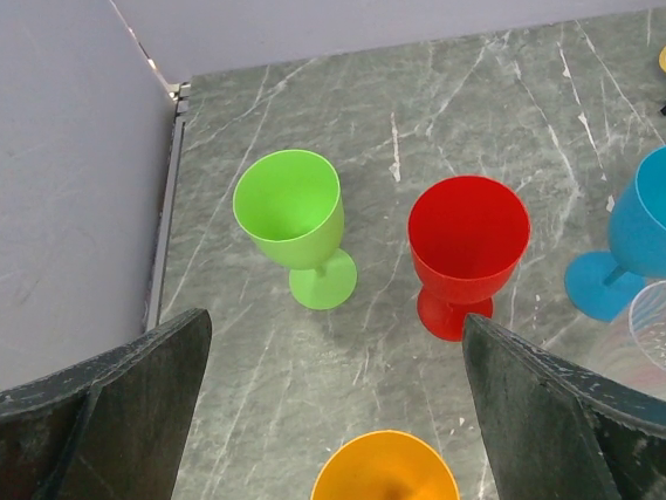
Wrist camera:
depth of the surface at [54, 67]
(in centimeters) Roughly 44.5 centimeters
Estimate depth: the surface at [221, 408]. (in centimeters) Roughly 45.3 centimeters
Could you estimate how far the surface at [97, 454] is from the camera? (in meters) Roughly 0.084 meters
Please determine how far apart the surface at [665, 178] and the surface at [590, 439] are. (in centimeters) Roughly 35.8 centimeters
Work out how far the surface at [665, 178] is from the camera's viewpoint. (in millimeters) Roughly 348 millimeters
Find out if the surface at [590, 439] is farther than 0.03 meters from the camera Yep
